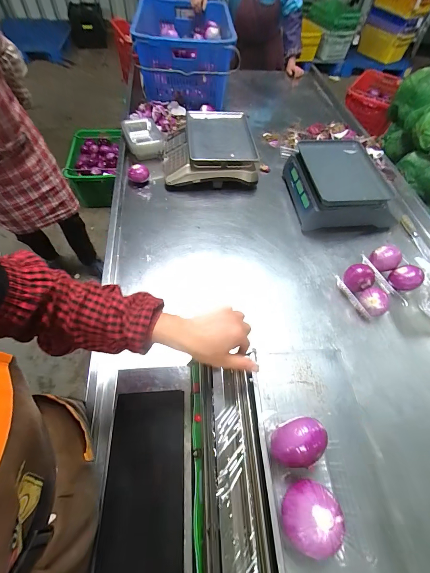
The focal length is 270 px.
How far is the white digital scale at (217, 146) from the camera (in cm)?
103.2
